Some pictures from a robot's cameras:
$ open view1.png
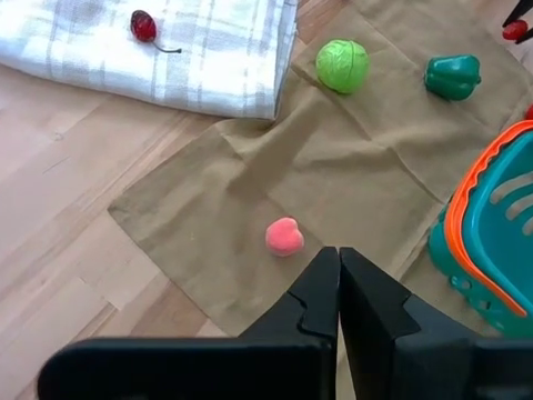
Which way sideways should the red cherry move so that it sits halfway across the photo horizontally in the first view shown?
right
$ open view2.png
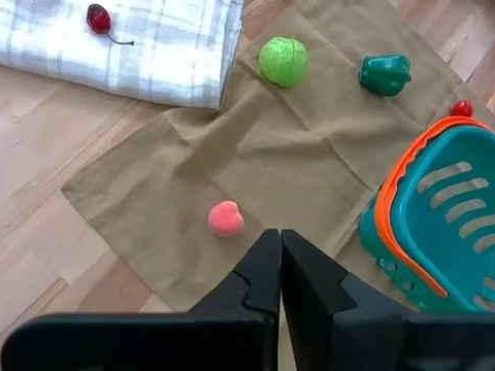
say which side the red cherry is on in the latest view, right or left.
right
